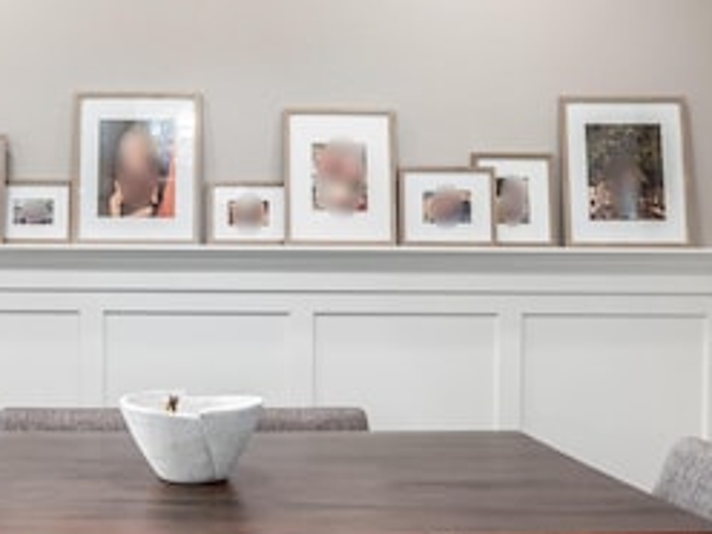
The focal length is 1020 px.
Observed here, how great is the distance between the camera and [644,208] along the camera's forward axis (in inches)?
137

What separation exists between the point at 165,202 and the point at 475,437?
1.30 metres

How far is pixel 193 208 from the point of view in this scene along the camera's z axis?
3235 mm

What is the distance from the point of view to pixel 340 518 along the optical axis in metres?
1.67

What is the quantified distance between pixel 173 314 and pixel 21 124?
793 millimetres

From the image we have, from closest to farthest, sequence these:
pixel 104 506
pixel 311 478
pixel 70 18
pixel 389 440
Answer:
pixel 104 506 < pixel 311 478 < pixel 389 440 < pixel 70 18

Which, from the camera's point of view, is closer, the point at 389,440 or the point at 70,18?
the point at 389,440

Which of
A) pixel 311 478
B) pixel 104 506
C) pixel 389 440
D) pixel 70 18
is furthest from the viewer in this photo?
pixel 70 18

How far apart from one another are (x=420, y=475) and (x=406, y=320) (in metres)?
1.34

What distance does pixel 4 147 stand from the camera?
3.15 m

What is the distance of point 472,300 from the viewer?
3378mm

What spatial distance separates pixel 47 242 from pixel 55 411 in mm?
770

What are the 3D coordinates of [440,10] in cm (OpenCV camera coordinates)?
(26, -84, 341)

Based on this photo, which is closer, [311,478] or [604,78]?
[311,478]

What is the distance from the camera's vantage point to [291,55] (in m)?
3.33

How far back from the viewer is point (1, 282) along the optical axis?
311 centimetres

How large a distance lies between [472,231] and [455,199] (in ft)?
0.38

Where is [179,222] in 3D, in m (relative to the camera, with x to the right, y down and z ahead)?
(-0.57, -0.14, 3.22)

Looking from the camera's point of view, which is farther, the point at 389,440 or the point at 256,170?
the point at 256,170

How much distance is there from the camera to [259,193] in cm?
329

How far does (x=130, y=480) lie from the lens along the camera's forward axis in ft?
6.18

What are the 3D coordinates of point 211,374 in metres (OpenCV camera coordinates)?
(-0.47, 0.35, 3.25)

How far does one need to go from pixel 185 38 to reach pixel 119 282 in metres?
0.82
